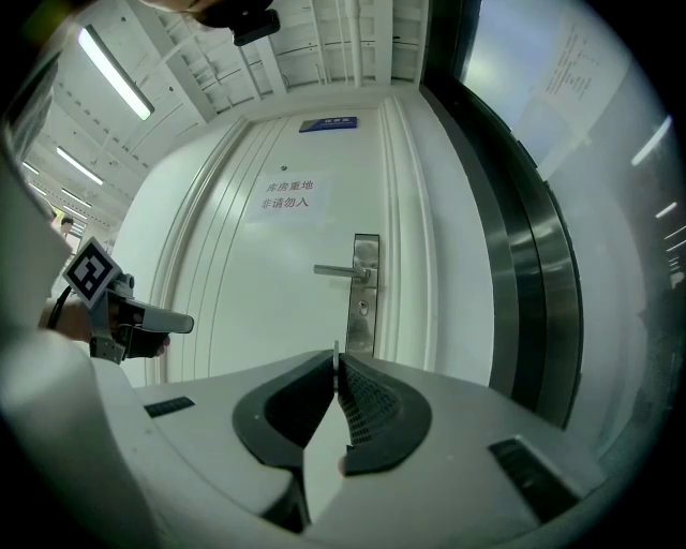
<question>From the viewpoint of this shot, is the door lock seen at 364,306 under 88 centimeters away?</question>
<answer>Yes</answer>
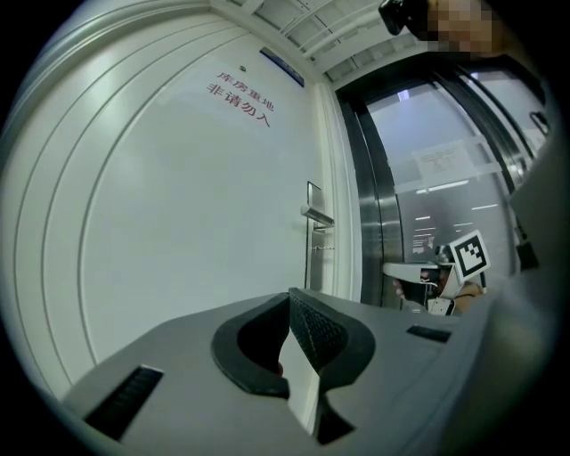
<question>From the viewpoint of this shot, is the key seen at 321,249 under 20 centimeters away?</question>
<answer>No</answer>
